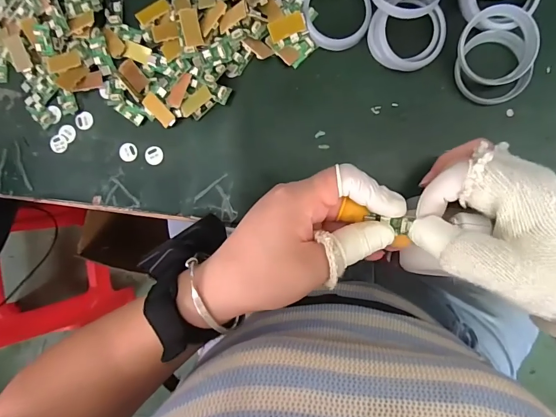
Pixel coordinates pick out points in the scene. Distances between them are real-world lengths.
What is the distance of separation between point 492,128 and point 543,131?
43 millimetres

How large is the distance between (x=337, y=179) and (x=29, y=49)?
12.96 inches

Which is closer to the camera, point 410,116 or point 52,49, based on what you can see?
point 410,116

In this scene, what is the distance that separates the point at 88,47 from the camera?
36.1 centimetres

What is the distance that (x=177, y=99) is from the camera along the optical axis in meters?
0.34

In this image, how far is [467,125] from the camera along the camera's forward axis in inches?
12.18

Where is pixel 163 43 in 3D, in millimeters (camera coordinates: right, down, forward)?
(-101, -147, 342)

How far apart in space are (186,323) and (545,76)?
1.130 ft

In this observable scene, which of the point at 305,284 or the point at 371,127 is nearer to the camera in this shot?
the point at 305,284

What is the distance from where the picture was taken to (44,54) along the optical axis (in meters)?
0.36

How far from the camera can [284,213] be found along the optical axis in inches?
8.93

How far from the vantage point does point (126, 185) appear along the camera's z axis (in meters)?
0.36

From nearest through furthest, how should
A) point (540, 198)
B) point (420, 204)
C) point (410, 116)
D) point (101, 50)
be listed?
point (540, 198) → point (420, 204) → point (410, 116) → point (101, 50)

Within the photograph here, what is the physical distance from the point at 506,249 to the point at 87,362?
0.932 ft

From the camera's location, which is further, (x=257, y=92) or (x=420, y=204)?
(x=257, y=92)

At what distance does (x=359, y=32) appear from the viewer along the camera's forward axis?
0.33m

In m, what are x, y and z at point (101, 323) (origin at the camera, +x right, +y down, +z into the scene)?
(-0.133, 0.087, 0.288)

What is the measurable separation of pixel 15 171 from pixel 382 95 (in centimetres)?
35.8

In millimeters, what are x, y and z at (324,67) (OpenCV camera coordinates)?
(42, -125, 332)

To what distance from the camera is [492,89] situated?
30.6cm

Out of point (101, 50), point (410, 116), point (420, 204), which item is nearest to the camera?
point (420, 204)

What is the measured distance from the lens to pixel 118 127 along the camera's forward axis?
35.9cm

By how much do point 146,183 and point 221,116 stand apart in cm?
9.4
